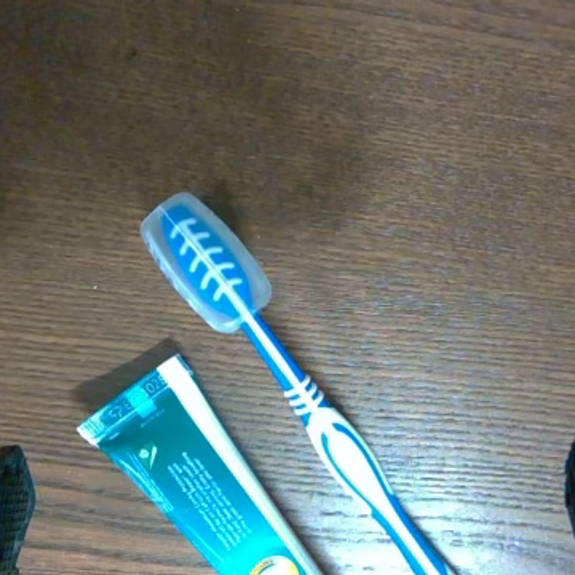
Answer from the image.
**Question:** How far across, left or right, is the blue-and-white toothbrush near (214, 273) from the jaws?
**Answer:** Best guess: 1.6 centimetres left.

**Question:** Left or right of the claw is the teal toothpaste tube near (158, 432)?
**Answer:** Left, that's it.

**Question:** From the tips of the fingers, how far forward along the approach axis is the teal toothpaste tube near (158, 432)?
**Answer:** 4.3 centimetres along the approach axis.

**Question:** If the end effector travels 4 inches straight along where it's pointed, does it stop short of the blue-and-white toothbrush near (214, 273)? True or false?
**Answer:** false

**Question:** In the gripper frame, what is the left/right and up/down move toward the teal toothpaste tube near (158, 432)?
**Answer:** Move 3.4 centimetres left and 2.7 centimetres down.

